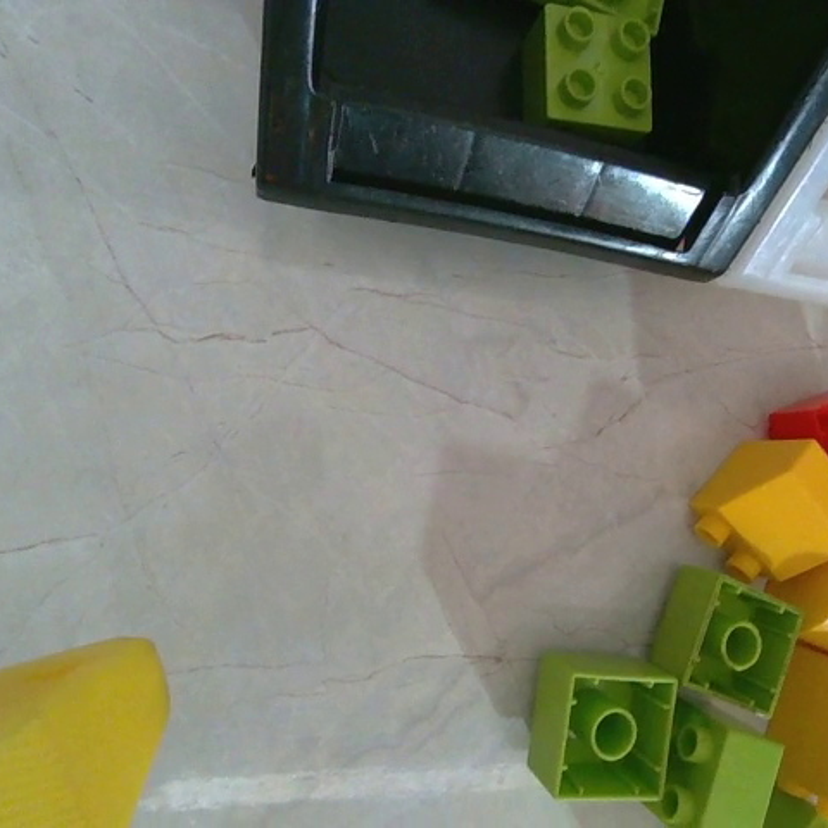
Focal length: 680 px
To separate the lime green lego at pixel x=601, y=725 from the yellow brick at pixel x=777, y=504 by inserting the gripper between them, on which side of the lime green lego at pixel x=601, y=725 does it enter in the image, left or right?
Right.
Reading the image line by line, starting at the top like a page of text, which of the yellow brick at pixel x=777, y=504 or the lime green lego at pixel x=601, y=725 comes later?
The lime green lego.
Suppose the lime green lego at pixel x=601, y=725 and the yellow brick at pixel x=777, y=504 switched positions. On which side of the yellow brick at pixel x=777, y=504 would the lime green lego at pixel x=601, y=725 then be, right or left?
Right.
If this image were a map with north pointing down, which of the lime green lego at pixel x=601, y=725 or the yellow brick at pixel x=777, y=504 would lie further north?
The lime green lego.
